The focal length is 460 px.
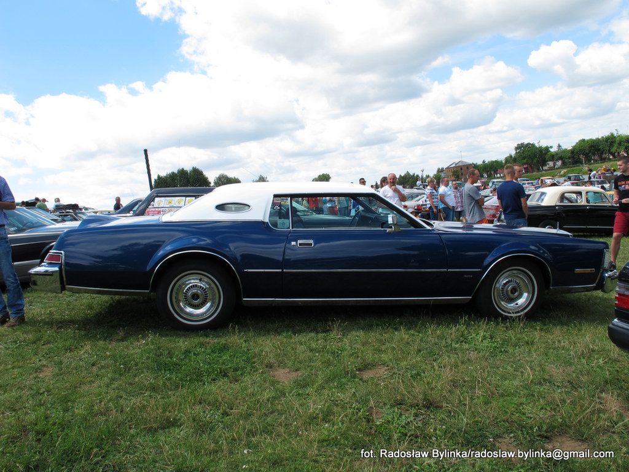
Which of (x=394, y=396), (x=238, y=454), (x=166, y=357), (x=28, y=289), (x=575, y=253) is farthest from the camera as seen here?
(x=28, y=289)

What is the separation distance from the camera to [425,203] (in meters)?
16.3

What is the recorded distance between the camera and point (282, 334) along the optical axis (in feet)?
13.7

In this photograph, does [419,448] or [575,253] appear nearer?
[419,448]

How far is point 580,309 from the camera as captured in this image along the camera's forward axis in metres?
4.91

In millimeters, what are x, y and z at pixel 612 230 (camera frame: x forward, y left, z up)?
(11664, -7548, 148)

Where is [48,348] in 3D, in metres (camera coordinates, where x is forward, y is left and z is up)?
(3.91, 2.26, -0.95)

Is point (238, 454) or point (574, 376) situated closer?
point (238, 454)

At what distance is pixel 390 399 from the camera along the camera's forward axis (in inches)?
113

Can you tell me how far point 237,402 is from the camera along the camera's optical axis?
2.86 meters

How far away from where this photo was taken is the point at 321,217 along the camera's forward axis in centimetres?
451

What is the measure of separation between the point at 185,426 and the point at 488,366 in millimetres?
2116

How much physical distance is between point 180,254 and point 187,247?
0.29 ft

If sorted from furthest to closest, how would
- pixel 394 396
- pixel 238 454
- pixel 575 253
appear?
pixel 575 253 → pixel 394 396 → pixel 238 454

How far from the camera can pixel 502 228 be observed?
4926 millimetres

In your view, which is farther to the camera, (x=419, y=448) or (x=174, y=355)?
(x=174, y=355)

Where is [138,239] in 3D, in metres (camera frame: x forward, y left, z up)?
(4.25, 1.63, -0.04)

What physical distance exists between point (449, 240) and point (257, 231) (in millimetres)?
1849

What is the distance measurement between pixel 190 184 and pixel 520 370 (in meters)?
72.5

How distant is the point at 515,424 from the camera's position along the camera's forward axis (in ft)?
8.59

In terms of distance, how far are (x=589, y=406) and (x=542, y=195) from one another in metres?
10.4

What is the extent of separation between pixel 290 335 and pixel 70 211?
19091 millimetres

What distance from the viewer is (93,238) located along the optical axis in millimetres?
4281
